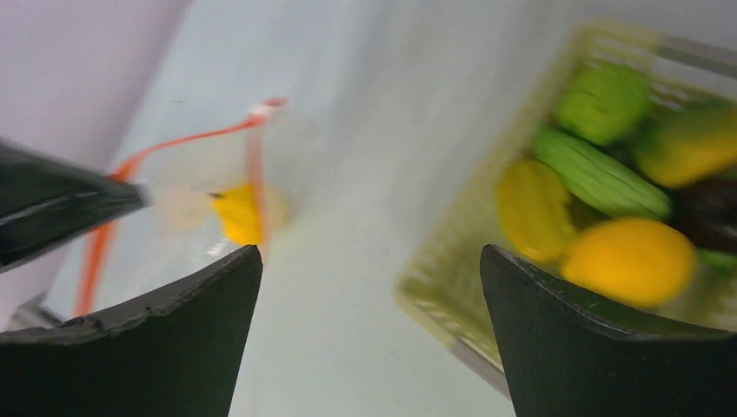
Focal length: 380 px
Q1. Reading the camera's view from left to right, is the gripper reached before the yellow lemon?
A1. Yes.

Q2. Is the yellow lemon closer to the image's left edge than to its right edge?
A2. No.

